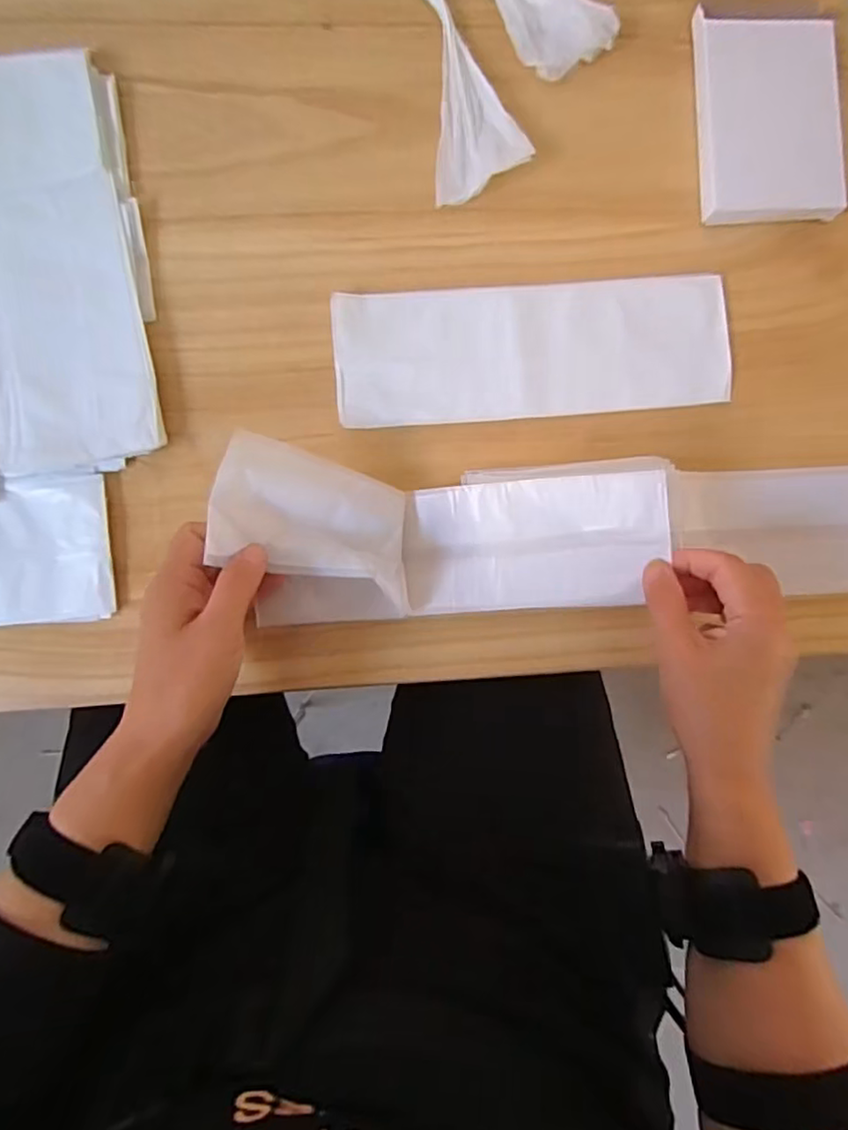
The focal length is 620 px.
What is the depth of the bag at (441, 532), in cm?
36.0
